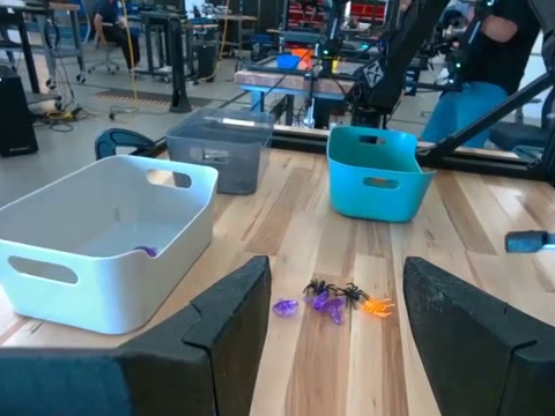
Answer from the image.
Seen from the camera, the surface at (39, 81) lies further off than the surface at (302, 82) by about 2.11 metres.
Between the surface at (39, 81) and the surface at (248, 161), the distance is 4.18 metres.
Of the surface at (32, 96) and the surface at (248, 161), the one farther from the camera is the surface at (32, 96).
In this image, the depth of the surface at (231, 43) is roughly 4.87 metres.
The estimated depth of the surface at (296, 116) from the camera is 2.06 metres.
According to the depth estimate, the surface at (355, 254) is 0.43 metres from the camera.
